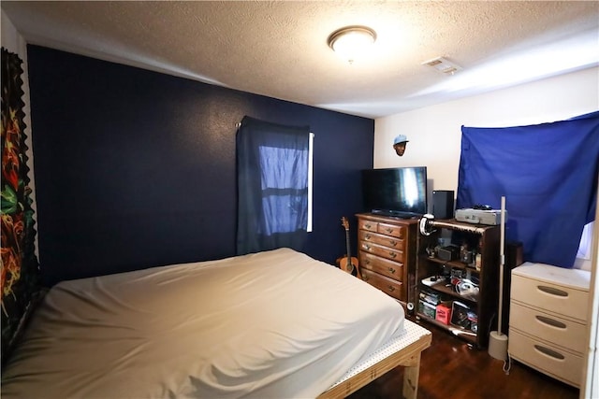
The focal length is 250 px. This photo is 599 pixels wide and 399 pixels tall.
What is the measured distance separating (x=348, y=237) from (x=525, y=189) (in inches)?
70.4

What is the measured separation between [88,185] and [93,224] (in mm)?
304

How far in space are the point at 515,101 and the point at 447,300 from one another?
197cm

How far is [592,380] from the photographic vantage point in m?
0.87

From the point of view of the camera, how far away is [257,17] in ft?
4.37

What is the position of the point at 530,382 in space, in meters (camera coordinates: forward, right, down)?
(1.77, 1.64, 1.30)

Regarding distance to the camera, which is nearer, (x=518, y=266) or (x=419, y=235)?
(x=518, y=266)

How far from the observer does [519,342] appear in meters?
1.89

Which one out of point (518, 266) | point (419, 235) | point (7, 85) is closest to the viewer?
point (7, 85)

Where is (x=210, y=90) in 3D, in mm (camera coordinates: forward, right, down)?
(2346, -838, -1027)

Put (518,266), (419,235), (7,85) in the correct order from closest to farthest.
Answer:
(7,85)
(518,266)
(419,235)

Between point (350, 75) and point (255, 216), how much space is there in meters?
1.59

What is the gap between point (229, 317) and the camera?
1.36m

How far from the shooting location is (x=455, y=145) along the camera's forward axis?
106 inches

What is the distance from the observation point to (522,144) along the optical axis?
2.17 metres

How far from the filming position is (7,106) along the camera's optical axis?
1.30 metres

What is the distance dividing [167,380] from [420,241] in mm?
2384

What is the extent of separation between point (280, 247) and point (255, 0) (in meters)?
2.19

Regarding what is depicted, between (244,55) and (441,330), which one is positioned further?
(441,330)

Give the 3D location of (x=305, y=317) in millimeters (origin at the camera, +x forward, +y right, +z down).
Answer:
(1372, 33, 647)

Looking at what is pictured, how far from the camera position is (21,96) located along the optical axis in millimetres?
1581

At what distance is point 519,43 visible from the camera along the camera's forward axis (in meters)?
1.57

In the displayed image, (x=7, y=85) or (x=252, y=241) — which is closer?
(x=7, y=85)
